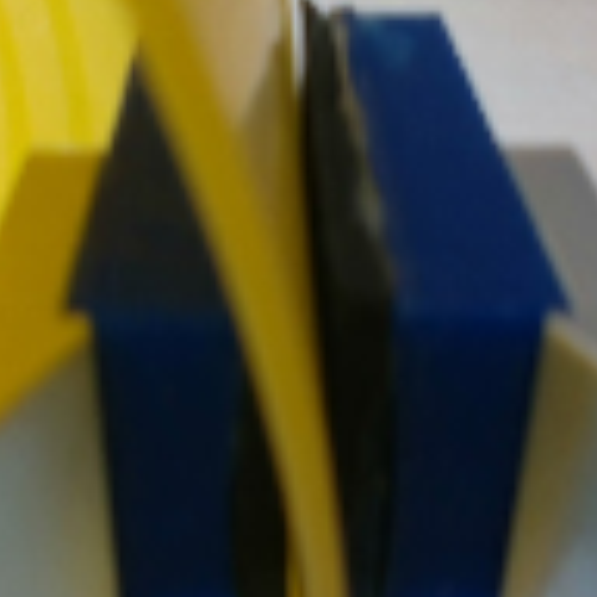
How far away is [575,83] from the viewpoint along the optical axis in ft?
0.85

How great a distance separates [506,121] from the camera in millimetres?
264

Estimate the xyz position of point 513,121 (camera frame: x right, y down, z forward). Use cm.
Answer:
(7.2, -4.4, 26.4)

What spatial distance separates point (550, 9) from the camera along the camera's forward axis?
25.1cm

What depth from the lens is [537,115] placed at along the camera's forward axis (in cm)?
26.4

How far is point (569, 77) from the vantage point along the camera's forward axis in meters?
0.26

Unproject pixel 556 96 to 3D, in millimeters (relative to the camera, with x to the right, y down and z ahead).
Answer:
(85, -50, 262)

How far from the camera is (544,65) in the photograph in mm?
258

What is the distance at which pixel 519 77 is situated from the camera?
0.849 ft

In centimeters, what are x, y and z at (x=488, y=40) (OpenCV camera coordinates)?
(6.1, -6.2, 25.4)

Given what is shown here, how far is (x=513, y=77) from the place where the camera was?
25.9 cm

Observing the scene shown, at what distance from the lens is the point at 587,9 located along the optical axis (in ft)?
0.82
